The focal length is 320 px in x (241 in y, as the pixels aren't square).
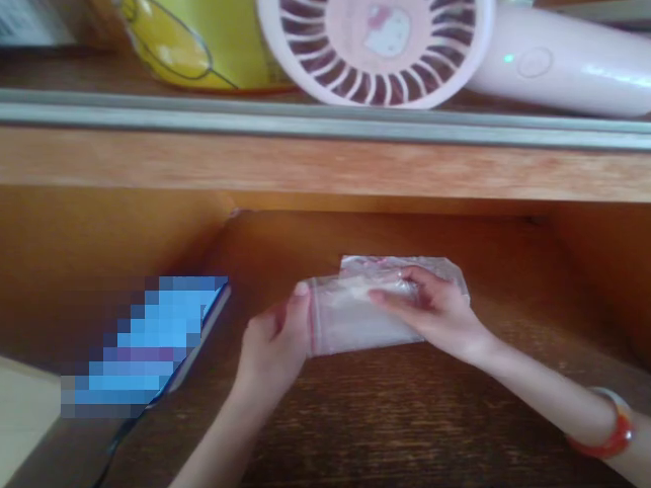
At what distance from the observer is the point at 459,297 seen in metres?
0.270

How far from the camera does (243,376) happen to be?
0.914 ft

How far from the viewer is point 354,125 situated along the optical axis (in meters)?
0.089

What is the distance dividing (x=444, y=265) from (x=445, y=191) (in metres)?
0.382

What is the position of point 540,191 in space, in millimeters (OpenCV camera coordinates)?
(71, -23, 93)

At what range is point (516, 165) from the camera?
0.284ft

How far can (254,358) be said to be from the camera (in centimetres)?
28.3

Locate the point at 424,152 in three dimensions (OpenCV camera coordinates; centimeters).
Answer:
(2.9, -3.6, 8.9)

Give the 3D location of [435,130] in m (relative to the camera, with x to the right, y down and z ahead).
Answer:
(0.031, -0.043, 0.085)

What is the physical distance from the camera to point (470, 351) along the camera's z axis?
24.6cm

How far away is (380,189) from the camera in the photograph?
104 mm

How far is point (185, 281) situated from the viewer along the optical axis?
0.392 m

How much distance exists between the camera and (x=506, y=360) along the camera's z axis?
0.239 metres

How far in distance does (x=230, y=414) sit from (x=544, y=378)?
233 mm
